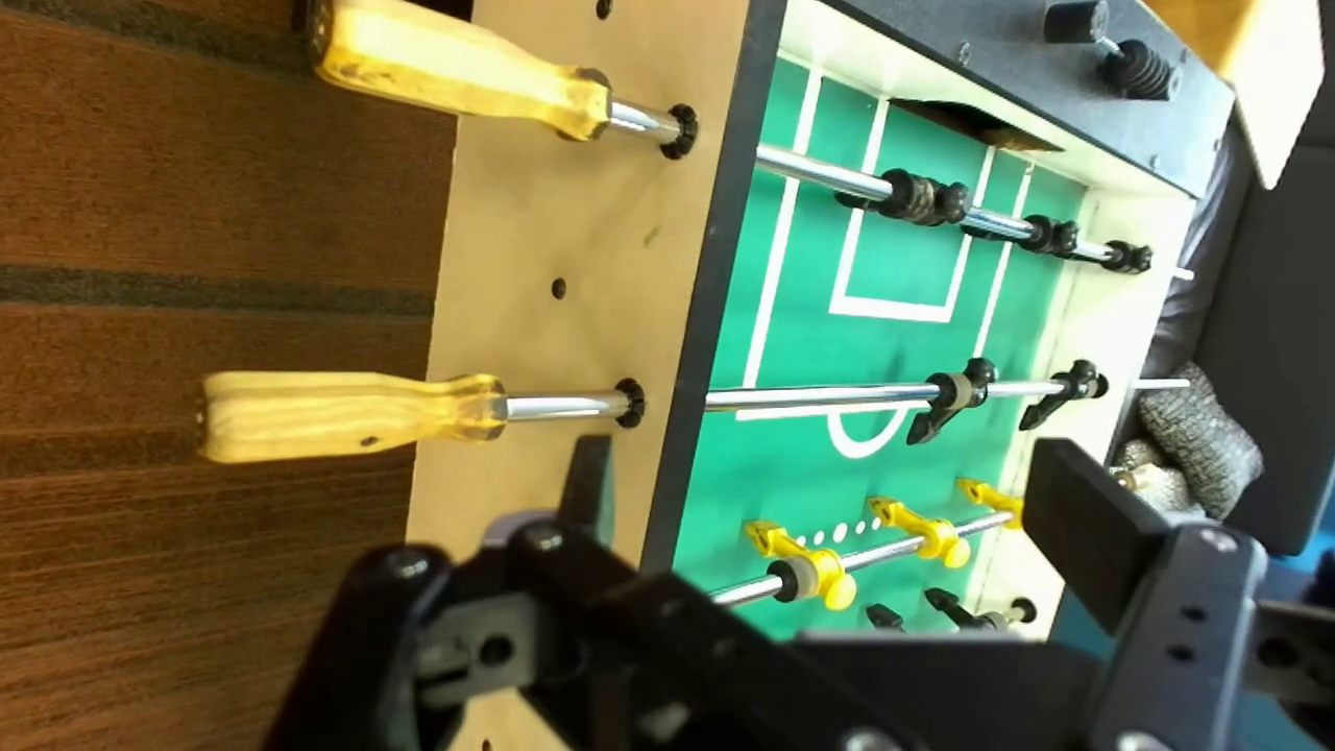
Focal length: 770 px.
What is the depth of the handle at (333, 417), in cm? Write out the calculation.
Actual span ≈ 12.3 cm
Endpoints: (200, 417), (506, 417)
Span in the image = 506 - 200 = 306 px
Distance = focal length · actual span / span in the image = 770 · 12.3 / 306 = 31.0 cm
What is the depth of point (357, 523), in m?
1.293
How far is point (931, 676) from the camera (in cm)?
9.0
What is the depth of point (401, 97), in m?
0.301
